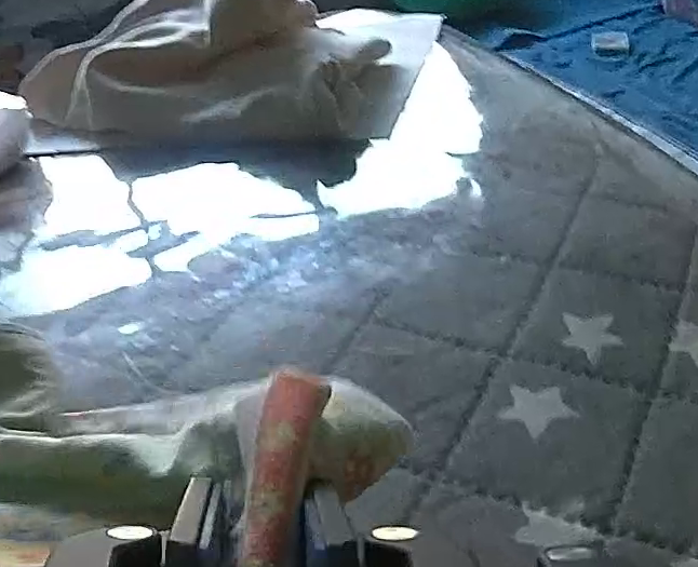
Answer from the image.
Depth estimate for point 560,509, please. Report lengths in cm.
20.6 cm
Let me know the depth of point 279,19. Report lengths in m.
0.492 m
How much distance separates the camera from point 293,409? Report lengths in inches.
4.8 in
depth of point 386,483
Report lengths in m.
0.223 m
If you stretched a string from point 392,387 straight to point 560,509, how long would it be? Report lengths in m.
0.072 m
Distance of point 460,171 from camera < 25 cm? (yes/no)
no
